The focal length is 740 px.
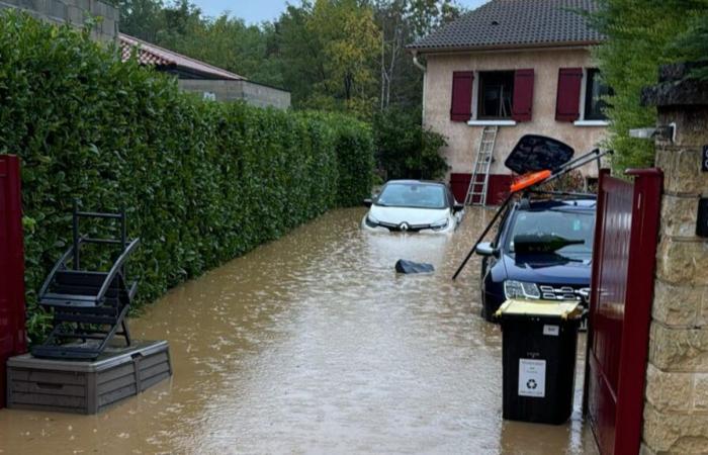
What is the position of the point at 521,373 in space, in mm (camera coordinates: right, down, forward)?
(1228, 1073, 5422)

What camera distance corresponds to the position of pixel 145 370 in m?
5.93

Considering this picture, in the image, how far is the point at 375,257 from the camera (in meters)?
13.5

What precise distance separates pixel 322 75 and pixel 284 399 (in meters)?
43.1

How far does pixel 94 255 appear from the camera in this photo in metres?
7.34

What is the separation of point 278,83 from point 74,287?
4413cm

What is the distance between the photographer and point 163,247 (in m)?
9.42

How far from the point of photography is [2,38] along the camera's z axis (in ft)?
19.5

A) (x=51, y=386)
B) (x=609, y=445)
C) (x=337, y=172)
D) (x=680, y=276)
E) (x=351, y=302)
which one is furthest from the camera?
(x=337, y=172)

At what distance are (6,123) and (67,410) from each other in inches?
91.7

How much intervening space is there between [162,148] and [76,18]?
201 inches

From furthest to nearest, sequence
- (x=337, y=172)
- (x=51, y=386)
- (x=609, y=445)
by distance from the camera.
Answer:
(x=337, y=172), (x=51, y=386), (x=609, y=445)

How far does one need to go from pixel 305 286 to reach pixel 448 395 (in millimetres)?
4828

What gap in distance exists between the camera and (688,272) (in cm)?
360

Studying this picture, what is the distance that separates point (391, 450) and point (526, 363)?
1.20m

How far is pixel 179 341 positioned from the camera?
7.59m

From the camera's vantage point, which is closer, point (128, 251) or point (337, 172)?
point (128, 251)

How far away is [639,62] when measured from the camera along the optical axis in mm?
4750

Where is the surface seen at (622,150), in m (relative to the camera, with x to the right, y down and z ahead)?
(2.07, -0.60, 5.70)

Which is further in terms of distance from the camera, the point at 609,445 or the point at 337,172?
the point at 337,172

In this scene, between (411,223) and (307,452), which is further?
(411,223)

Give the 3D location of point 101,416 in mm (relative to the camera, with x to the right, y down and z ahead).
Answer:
(-1828, 1366, 5352)

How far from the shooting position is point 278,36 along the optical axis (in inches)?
2295
